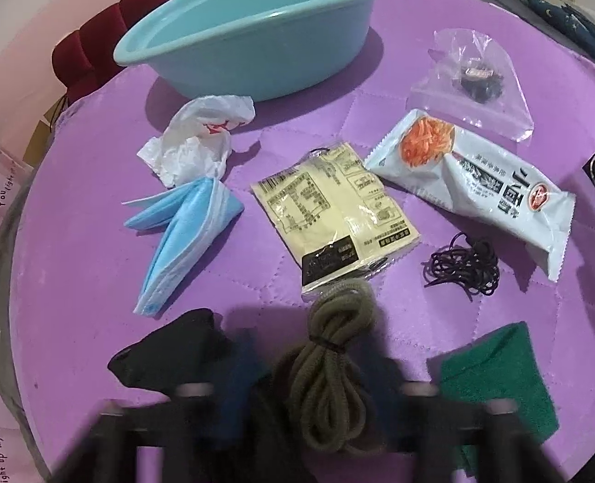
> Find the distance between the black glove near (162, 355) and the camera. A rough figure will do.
117 millimeters.
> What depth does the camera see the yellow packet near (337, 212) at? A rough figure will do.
154 millimeters.
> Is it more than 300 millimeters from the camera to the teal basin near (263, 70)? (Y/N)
N.
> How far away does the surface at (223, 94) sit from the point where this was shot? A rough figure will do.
202 millimeters.
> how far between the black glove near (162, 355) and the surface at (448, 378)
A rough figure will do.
138 millimeters.
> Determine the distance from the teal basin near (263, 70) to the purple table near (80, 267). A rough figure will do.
219 millimeters.
